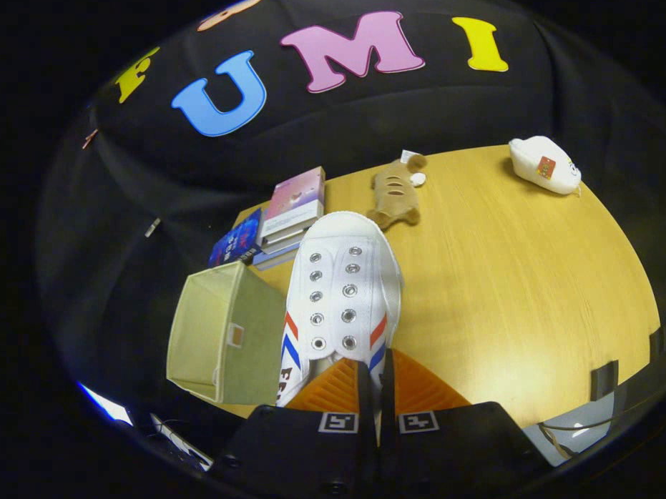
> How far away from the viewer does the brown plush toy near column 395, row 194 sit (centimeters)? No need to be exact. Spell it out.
Forty-nine centimetres.
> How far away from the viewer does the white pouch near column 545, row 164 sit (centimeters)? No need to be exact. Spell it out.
Thirty centimetres.
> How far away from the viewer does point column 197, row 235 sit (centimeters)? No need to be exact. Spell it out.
One hundred three centimetres.
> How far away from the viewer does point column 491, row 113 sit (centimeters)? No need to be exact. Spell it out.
Fifty-one centimetres.
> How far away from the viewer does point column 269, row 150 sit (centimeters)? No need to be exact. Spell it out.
Seventy-two centimetres.
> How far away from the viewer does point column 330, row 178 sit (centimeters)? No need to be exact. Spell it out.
Eighty-one centimetres.
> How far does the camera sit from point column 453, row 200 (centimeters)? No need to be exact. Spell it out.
Forty-eight centimetres.
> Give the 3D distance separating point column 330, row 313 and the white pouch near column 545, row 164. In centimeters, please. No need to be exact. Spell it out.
Fifty-two centimetres.
